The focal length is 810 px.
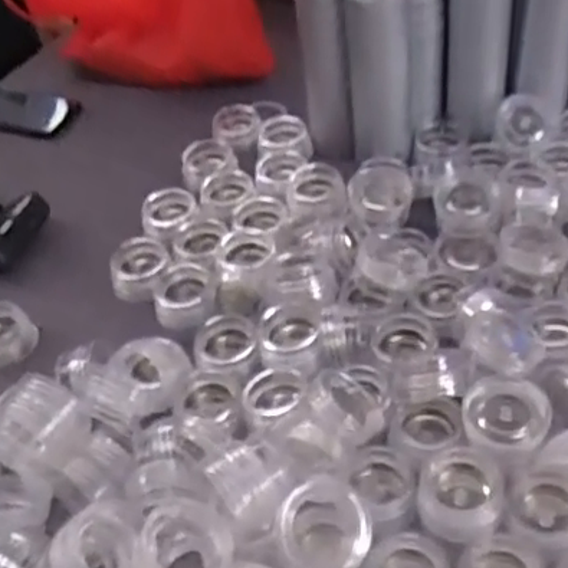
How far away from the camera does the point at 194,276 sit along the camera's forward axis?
798 millimetres

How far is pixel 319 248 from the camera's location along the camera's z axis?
752 mm

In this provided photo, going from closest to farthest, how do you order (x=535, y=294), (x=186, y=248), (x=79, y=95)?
(x=535, y=294)
(x=186, y=248)
(x=79, y=95)

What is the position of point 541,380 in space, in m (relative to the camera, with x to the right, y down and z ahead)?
(0.204, 0.076, 0.631)

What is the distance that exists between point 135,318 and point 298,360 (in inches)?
7.95

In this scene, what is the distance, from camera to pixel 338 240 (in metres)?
0.760

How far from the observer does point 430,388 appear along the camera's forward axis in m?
0.635

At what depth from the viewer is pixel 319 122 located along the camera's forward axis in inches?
36.89

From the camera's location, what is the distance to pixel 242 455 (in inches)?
22.54

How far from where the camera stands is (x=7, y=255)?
834 millimetres

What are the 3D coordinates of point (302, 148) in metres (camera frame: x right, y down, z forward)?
(0.022, -0.155, 0.930)

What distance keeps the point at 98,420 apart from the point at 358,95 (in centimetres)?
47.0

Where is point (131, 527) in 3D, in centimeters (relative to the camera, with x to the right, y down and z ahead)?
(-10.9, 17.4, 58.7)

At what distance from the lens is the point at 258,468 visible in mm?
575

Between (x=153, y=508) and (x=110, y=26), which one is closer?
(x=153, y=508)

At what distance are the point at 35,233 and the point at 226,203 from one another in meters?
0.199

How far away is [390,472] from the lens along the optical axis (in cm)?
62.0

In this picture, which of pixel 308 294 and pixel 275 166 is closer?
pixel 308 294

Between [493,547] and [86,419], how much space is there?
0.322 metres

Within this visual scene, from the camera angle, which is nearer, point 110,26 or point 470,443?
point 470,443

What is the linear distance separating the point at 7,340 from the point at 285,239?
0.280 m

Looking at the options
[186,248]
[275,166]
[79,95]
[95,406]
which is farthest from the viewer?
[79,95]

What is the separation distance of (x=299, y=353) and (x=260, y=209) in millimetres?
215
